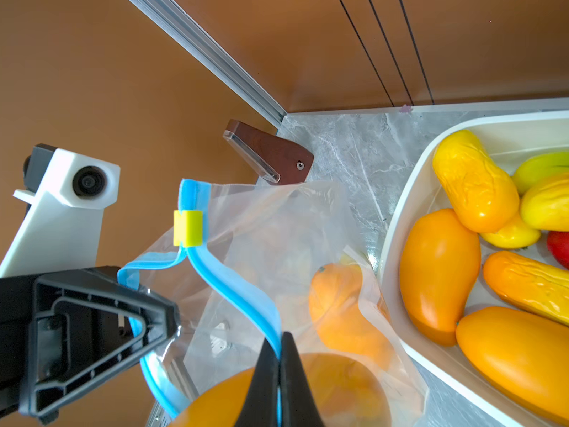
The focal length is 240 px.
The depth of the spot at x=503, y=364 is 9.2in.
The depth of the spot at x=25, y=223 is 5.5in.
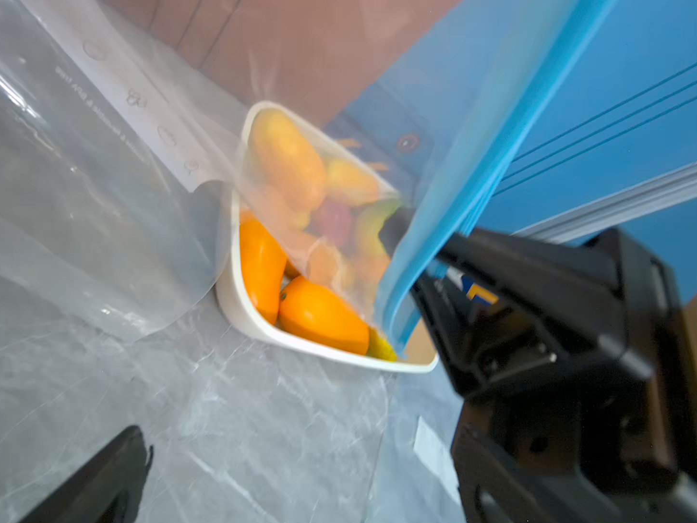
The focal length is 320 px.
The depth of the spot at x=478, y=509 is 3.6in.
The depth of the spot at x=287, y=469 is 12.8in.
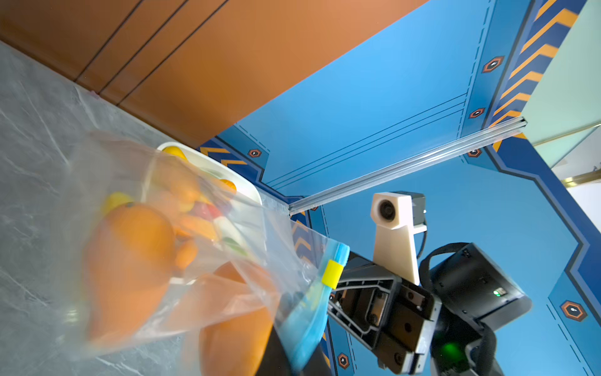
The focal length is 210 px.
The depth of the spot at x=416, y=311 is 7.2in.
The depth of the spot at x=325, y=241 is 3.1in.
